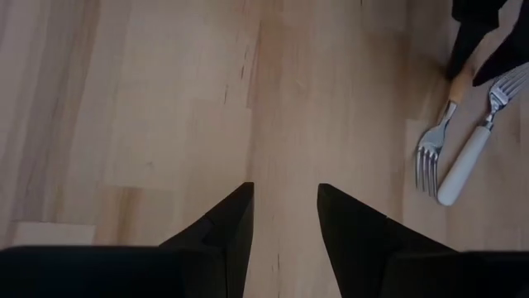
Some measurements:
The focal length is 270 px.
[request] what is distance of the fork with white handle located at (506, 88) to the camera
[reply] 10.6 in.
